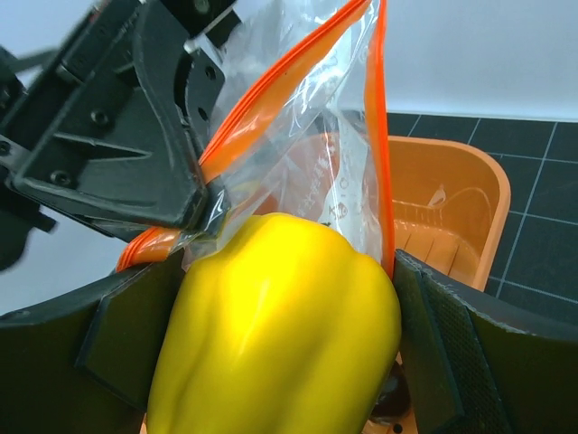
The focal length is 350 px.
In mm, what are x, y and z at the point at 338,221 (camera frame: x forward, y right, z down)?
(127, 17, 2)

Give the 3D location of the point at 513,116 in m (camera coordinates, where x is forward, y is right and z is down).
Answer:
(0.583, 0.372, -0.167)

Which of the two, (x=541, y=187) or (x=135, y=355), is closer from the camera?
(x=135, y=355)

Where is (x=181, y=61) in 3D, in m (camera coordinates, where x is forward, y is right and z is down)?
(0.162, -0.050, -0.071)

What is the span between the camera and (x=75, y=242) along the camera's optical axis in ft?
2.294

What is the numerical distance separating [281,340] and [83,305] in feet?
0.155

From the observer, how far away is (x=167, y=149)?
112 millimetres

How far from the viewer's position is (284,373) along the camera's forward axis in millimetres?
90

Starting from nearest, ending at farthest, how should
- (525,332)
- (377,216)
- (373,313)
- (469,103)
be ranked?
1. (525,332)
2. (373,313)
3. (377,216)
4. (469,103)

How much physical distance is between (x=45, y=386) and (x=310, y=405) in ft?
0.199

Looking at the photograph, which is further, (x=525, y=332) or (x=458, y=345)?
(x=458, y=345)

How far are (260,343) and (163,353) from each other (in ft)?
0.125

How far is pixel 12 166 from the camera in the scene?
13.4cm

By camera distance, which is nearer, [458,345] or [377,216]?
[458,345]

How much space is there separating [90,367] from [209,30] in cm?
18.6

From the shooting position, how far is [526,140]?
544 millimetres

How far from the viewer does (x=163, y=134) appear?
118 mm

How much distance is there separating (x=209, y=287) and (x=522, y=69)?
626mm

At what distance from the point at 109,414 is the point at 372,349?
72 mm

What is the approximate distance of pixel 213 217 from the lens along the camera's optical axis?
0.333ft

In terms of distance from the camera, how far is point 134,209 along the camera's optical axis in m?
0.105

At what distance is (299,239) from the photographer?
0.104 m

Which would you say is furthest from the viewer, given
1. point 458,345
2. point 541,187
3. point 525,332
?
point 541,187
